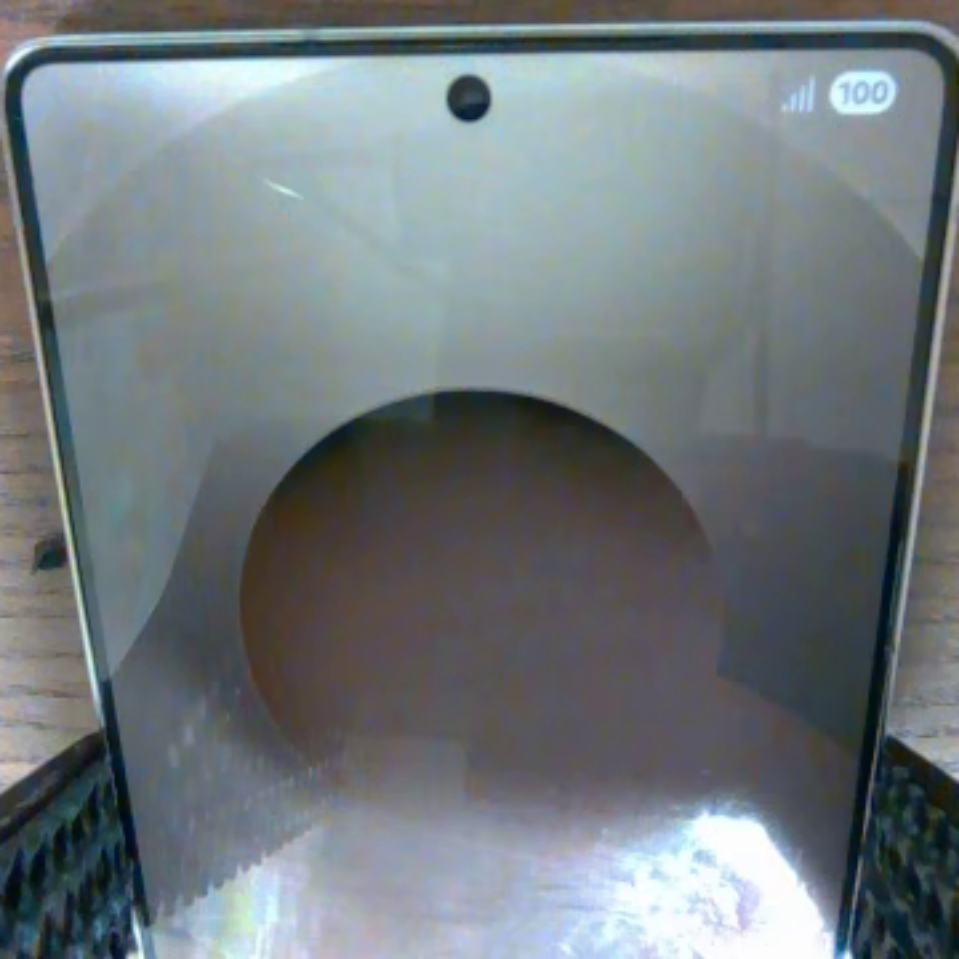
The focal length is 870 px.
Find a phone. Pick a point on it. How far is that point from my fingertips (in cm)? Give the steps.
Where the fingertips would meet: pixel (502, 787), depth ~ 9.5 cm
Phone: pixel (488, 283), depth ~ 7.4 cm
Ahead = object depth - fingertip depth = 7.4 - 9.5 = -2.1 cm
Right of the fingertips ~ -0.1 cm
Down from the fingertips ~ -5.1 cm
Distance = sqrt(ahead**2 + right**2 + down**2) = sqrt((-2.1)**2 + (-0.1)**2 + (-5.1)**2) = 5.5 cm
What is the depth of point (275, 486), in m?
0.08
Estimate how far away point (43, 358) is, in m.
0.08
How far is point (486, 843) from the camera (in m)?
0.09
